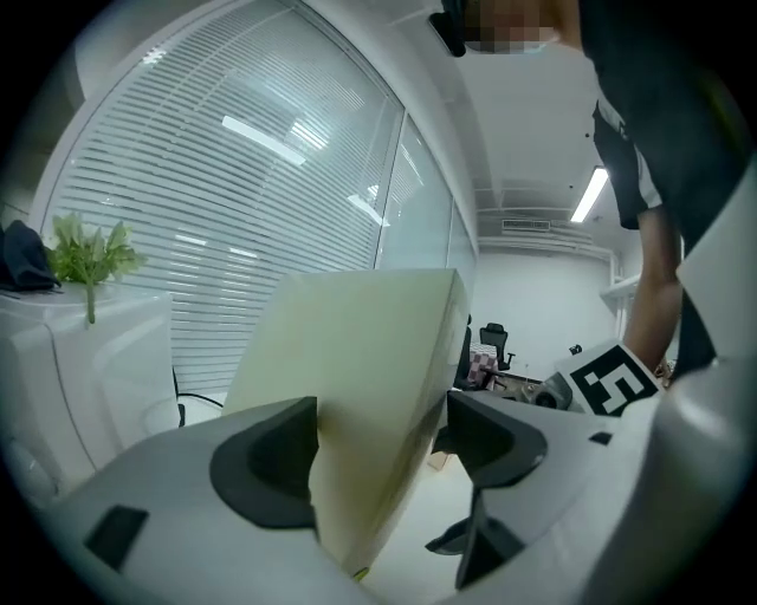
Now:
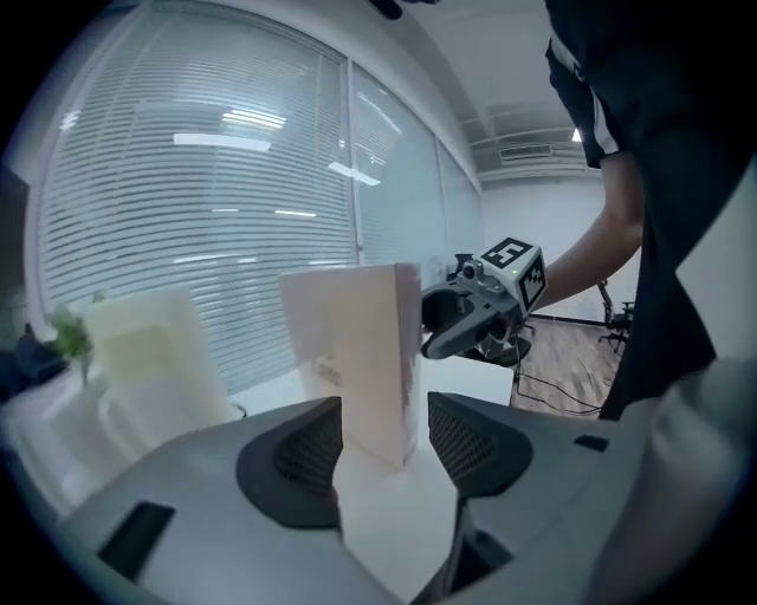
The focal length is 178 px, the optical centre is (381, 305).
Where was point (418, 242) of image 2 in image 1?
hidden
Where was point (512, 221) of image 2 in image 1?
[502, 287]
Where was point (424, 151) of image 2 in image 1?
[440, 209]
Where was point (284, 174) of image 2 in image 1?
[330, 195]
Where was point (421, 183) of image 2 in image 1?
[432, 237]
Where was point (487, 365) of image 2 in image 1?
hidden
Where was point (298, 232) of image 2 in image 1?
[327, 251]
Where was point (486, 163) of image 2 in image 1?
[488, 230]
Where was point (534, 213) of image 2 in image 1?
[522, 281]
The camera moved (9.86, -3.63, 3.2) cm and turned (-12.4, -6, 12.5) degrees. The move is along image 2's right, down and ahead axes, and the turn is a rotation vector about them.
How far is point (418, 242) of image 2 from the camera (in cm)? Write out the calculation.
Same point in image 1: hidden, so can't triangulate
Estimated depth ≈ 111.9 cm
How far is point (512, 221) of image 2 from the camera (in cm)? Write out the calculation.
Same point in image 1: (502, 287)
Lens distortion: too large to triangulate
Estimated depth ≈ 263.1 cm
